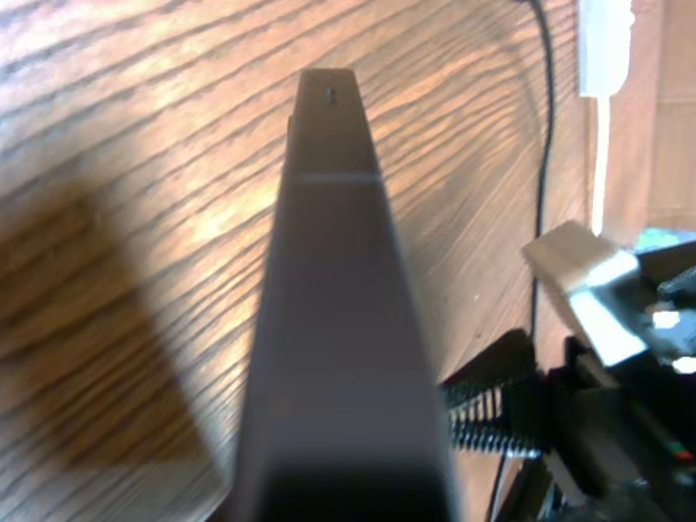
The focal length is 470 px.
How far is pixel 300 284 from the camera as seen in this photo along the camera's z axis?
53 mm

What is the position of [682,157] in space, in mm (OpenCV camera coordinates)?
(506, -157, 725)

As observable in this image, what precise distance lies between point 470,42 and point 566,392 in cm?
17.9

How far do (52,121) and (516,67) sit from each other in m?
0.275

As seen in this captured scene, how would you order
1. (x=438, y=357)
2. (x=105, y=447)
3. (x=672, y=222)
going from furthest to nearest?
1. (x=672, y=222)
2. (x=438, y=357)
3. (x=105, y=447)

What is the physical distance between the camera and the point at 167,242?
12.8 cm

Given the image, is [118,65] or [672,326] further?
[672,326]

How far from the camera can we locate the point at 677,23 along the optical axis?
25.62 inches

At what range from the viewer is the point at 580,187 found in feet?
1.488

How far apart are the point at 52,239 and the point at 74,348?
0.090 ft

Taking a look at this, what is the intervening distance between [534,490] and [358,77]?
1.250 feet

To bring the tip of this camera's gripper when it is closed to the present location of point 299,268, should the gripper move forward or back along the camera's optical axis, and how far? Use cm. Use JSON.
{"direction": "back", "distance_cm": 3.9}

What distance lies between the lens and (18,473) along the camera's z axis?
2.50 inches

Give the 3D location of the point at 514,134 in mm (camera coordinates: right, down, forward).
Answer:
(107, -82, 309)

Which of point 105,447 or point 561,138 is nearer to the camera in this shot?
point 105,447

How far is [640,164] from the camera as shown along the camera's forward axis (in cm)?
67.8

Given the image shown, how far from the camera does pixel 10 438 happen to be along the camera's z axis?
0.342ft

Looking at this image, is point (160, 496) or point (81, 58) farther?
point (160, 496)

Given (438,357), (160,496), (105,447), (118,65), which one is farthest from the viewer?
(438,357)

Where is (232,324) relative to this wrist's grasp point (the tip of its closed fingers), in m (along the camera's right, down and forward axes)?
(-0.033, -0.014, 0.055)

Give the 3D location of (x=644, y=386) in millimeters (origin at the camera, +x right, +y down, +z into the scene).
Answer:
(113, 48, 182)

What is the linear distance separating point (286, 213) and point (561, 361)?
1.625 ft

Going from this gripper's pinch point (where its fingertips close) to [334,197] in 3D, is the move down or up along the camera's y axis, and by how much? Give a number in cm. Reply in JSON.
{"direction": "up", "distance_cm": 4.3}

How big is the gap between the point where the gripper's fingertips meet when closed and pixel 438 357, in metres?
0.183

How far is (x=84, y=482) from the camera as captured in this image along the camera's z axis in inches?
3.14

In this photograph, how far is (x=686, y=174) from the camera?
0.733 m
